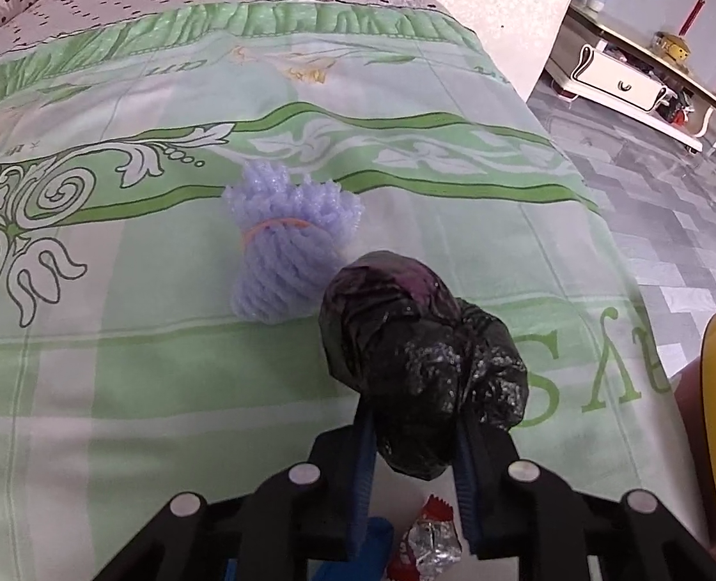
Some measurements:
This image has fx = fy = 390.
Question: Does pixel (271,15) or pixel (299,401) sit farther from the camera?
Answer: I think pixel (271,15).

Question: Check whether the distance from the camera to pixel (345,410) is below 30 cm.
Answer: yep

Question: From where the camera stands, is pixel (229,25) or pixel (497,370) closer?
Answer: Closer: pixel (497,370)

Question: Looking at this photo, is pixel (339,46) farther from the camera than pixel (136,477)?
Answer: yep

